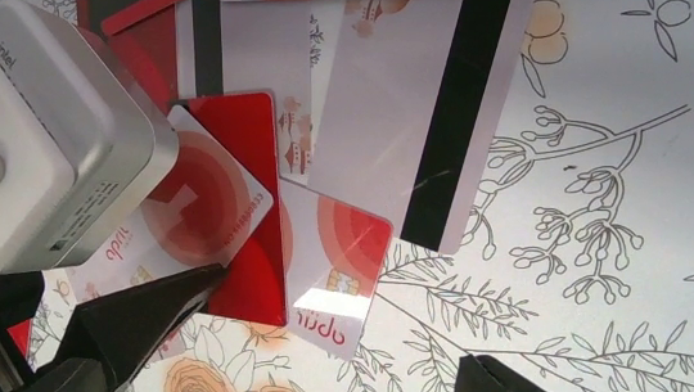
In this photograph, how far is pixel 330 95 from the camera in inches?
7.16

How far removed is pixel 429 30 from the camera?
0.17m

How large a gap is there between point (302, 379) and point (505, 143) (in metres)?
0.11

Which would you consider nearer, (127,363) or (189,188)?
(127,363)

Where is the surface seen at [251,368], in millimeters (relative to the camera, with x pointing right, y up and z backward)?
(-38, -68, -214)

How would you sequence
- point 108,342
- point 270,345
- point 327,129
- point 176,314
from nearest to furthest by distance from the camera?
point 108,342 < point 176,314 < point 327,129 < point 270,345

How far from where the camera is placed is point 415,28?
168mm

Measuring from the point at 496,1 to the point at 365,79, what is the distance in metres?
0.04

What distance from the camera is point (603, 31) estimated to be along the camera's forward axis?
0.492 ft

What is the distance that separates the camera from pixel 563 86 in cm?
15.6

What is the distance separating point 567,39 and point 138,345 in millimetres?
141

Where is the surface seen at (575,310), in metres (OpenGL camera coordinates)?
(0.063, -0.032, -0.164)

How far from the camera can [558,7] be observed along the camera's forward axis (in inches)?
6.02

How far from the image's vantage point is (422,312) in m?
0.18

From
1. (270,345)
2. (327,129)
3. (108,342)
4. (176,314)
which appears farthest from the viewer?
(270,345)

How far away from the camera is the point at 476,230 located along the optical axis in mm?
171

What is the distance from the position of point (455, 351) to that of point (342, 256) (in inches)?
1.84

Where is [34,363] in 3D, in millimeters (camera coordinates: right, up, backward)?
(-165, -88, -271)

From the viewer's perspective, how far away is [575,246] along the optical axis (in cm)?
16.1

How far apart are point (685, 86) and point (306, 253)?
0.12 m

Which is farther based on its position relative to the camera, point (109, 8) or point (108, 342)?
point (109, 8)

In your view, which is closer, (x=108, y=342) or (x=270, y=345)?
(x=108, y=342)

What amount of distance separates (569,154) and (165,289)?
12.2cm
